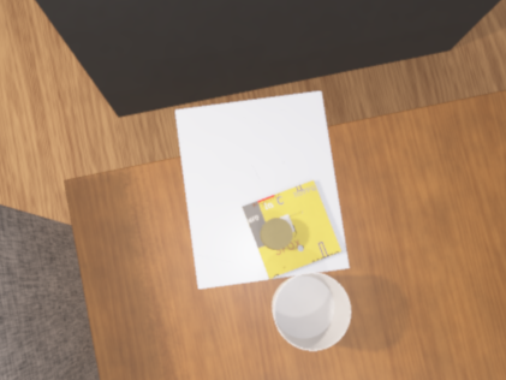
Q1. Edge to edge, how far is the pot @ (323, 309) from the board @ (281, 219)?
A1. roughly 10 mm

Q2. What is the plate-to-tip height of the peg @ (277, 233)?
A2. roughly 26 mm

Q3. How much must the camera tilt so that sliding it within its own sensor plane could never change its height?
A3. roughly 10 deg

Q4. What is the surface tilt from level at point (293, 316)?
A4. roughly 0 deg

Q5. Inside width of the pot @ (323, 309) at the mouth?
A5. roughly 109 mm

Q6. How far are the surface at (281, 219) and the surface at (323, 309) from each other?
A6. roughly 160 mm

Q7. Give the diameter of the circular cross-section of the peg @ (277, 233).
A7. roughly 50 mm

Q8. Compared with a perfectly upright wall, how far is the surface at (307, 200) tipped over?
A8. roughly 90 deg

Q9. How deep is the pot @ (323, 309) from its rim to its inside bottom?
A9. roughly 79 mm

